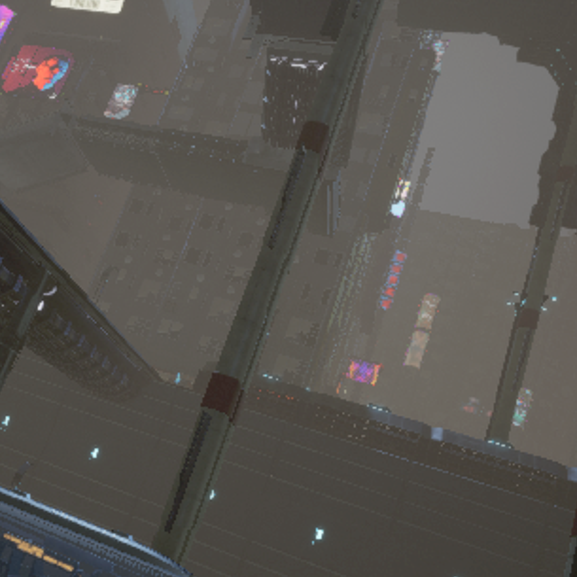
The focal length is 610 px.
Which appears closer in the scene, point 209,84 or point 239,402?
point 239,402

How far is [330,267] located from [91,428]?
22.3 m

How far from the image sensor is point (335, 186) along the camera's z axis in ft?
121

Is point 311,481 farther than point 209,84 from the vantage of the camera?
No

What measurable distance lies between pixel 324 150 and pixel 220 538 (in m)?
18.1

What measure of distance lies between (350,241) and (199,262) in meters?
11.2

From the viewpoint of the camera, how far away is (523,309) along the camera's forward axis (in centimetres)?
3518

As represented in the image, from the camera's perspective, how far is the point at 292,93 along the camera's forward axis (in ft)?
107

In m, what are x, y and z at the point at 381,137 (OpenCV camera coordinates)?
(6.60, -11.27, 50.47)

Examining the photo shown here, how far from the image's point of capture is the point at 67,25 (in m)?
59.1

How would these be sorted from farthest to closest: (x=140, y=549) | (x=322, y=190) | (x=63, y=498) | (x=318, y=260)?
(x=318, y=260), (x=322, y=190), (x=63, y=498), (x=140, y=549)

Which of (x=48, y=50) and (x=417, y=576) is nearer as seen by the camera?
(x=417, y=576)

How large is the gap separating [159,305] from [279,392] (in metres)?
15.8

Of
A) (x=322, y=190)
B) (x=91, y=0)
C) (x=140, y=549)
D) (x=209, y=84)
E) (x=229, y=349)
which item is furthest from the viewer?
(x=91, y=0)

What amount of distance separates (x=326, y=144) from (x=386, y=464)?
15.4 m

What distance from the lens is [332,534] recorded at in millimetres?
27789

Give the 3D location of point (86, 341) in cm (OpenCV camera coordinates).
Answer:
(-833, 218, 2369)

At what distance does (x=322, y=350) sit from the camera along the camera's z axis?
45593 mm

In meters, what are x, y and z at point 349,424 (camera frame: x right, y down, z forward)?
(2.84, 6.91, 30.46)

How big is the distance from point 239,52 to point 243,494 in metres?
40.3

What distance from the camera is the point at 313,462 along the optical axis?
95.3 feet

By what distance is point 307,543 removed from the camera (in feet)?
90.7

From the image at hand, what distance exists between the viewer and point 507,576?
26.6 metres
